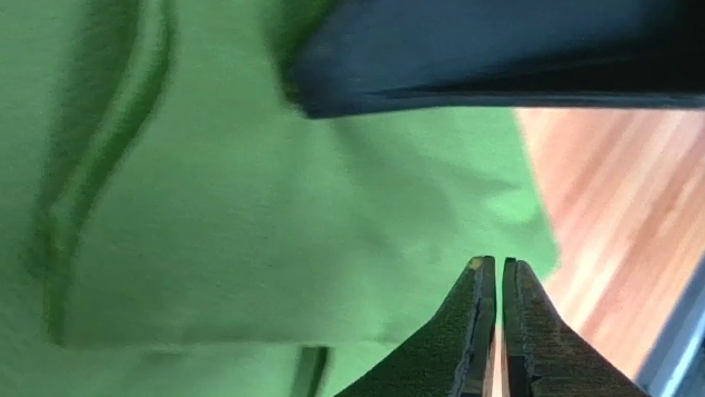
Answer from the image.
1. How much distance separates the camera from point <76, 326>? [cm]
12.8
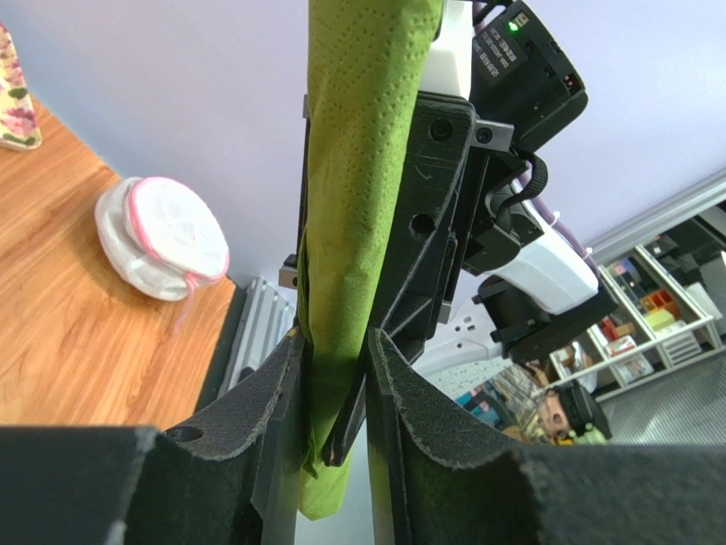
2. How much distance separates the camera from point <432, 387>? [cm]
9.8
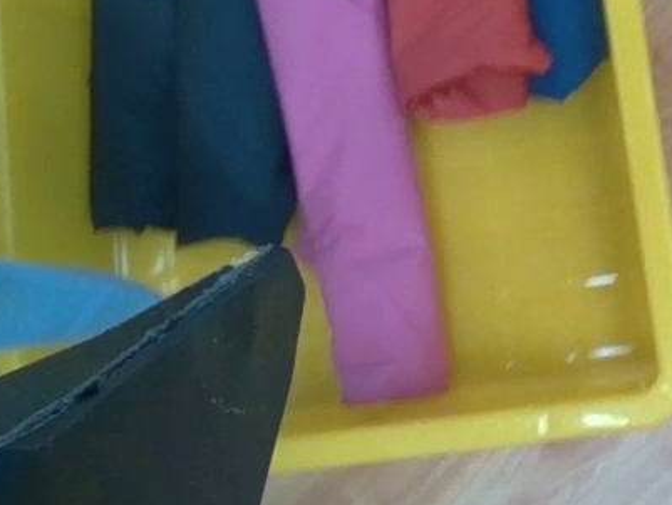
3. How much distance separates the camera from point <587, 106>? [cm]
41.2
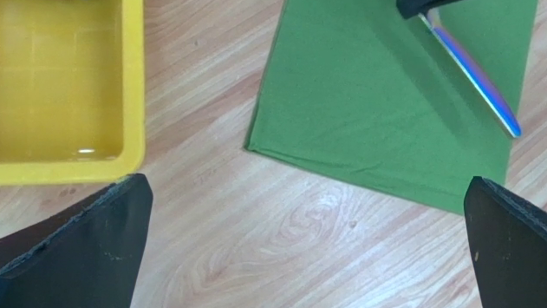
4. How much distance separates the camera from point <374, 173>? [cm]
40.4
